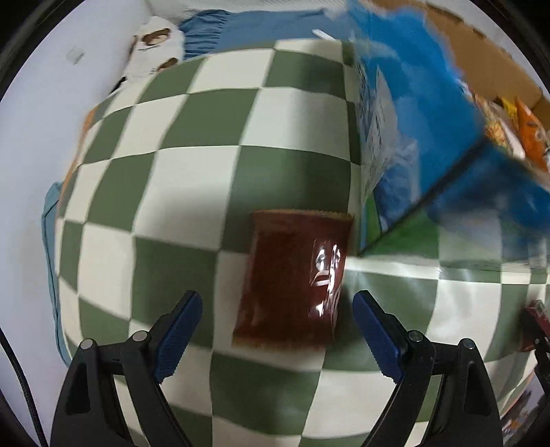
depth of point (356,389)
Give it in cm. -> Its depth is about 10.6cm.
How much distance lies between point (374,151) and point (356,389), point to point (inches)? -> Somewhere around 5.8in.
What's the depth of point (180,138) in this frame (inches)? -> Approximately 5.8in.
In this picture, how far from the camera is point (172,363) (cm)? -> Close to 6.7cm.
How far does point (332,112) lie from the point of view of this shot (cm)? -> About 13.9cm.
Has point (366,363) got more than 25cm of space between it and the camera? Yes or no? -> no
